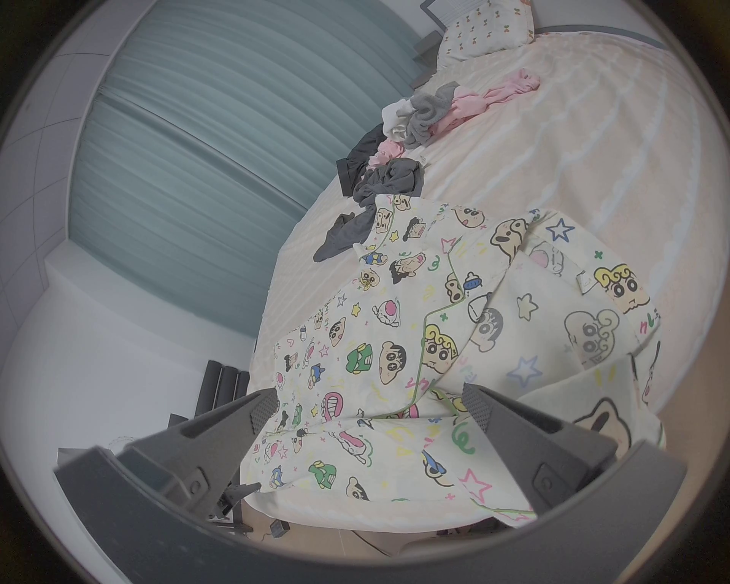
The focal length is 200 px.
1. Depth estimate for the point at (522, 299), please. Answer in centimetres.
~13.6 centimetres
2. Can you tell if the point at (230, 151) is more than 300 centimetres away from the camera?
no
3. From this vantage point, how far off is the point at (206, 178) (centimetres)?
~111.8 centimetres
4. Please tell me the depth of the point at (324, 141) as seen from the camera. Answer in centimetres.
~119.8 centimetres
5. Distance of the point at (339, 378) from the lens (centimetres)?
~27.6 centimetres
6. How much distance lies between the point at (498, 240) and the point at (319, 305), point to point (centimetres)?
~37.6 centimetres
